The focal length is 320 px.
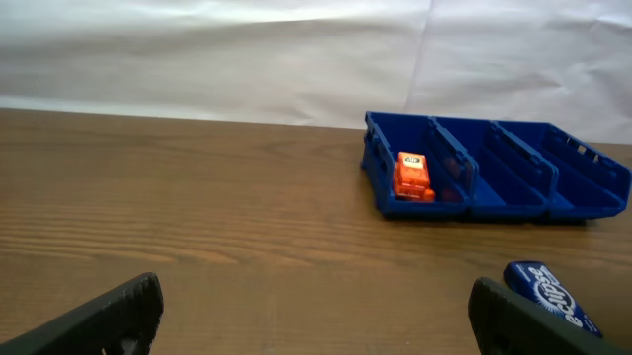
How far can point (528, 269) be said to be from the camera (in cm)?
30.8

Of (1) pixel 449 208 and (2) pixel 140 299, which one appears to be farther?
(1) pixel 449 208

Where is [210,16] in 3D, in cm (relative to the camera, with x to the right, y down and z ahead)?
(-15.9, -26.3, 51.4)

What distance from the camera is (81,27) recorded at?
20.38 inches

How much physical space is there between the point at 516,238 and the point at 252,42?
1.588 ft

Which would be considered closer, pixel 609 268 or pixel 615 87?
pixel 609 268

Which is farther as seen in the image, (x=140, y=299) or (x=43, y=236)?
(x=43, y=236)

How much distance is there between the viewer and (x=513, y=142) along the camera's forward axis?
1.421ft

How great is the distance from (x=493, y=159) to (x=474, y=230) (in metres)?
0.143

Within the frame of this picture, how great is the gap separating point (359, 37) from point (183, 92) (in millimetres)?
326

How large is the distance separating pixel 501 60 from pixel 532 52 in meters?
0.055

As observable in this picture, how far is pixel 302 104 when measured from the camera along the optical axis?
595mm

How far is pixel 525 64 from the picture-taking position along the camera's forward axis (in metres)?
0.568

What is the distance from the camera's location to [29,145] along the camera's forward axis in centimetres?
47.9

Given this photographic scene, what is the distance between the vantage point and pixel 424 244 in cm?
36.5

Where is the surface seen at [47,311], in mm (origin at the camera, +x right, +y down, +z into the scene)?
(-215, 109, 261)

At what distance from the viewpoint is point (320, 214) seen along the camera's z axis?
39.4 centimetres

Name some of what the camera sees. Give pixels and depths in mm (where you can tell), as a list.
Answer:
- blue candy (548,295): 283 mm
- tray (494,201)
- orange candy (413,177): 404 mm
